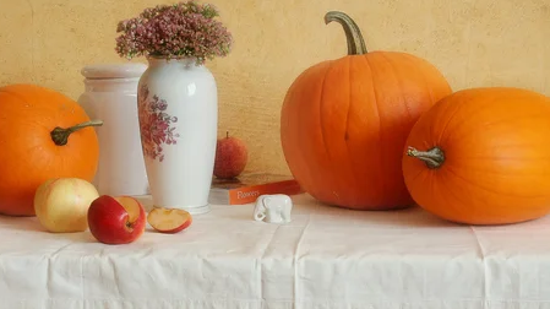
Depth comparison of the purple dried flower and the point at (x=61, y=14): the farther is the point at (x=61, y=14).
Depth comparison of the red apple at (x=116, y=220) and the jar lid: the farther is the jar lid.
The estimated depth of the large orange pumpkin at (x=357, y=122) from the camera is 1.66 m.
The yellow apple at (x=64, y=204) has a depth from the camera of 1.60 m.
